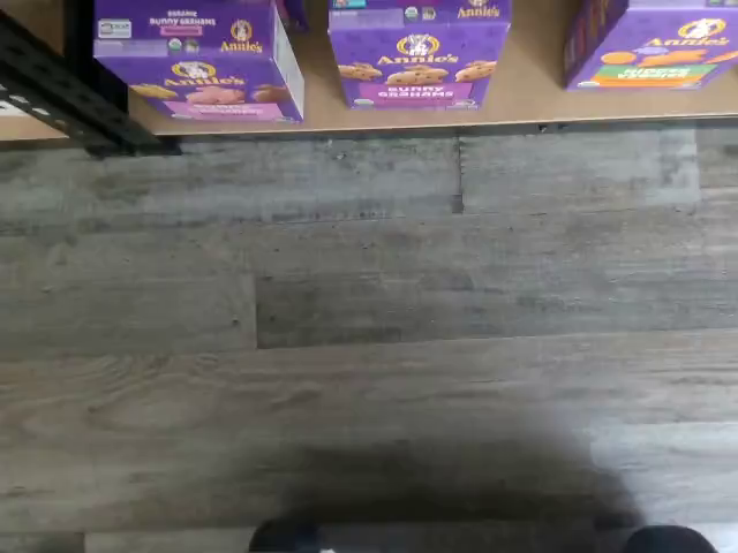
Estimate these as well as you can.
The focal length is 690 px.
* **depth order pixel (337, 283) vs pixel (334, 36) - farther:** pixel (337, 283)
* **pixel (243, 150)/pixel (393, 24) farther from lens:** pixel (243, 150)
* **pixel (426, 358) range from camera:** 0.78 m
